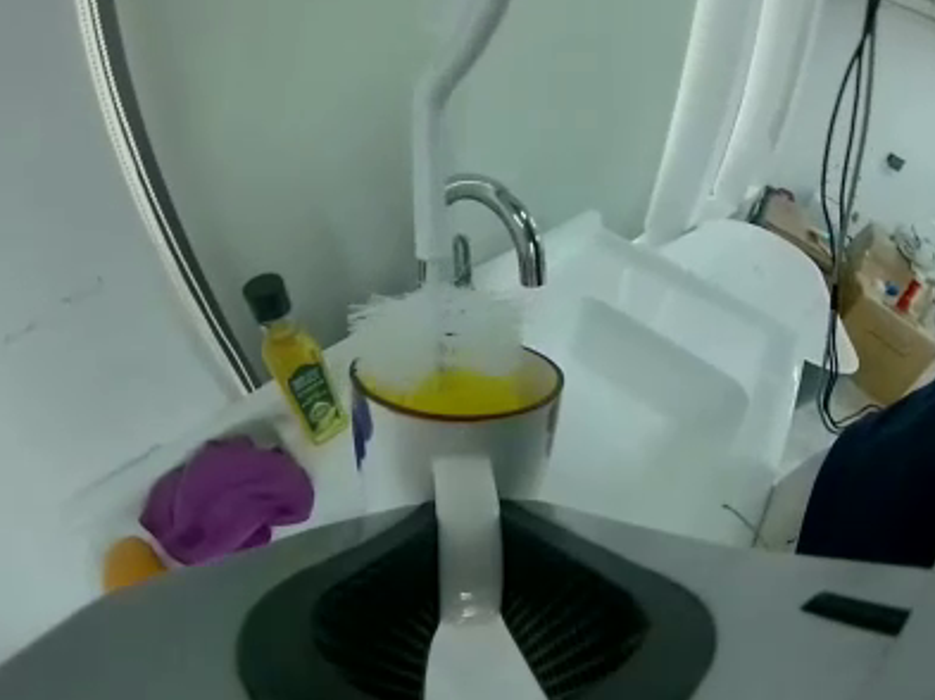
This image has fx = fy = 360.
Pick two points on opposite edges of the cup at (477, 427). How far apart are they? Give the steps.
Actual size: about 6.8 cm
Endpoints: (353, 437), (554, 421)
Size in the image = sqrt((554 - 353)^2 + (437 - 421)^2) = 202 px
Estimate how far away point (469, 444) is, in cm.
10.5
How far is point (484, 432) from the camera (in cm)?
10.5
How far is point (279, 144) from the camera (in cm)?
40.9
